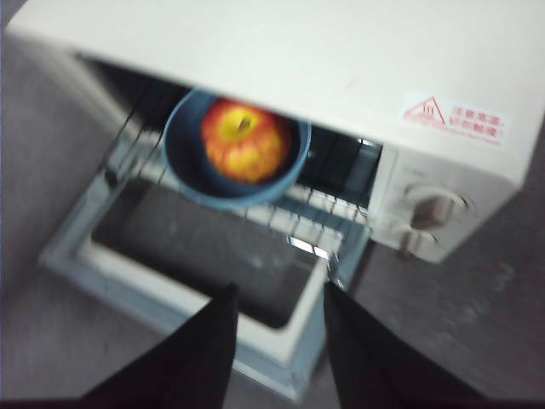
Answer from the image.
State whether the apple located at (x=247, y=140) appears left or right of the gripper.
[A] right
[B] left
B
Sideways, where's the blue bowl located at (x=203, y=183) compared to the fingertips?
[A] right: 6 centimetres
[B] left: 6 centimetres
B
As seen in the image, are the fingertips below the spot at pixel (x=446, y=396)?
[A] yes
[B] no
B
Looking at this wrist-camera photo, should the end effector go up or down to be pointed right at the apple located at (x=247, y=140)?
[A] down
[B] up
B
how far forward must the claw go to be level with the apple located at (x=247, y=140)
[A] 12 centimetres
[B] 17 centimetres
B
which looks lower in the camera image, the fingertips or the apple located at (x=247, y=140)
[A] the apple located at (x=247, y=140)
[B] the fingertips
B
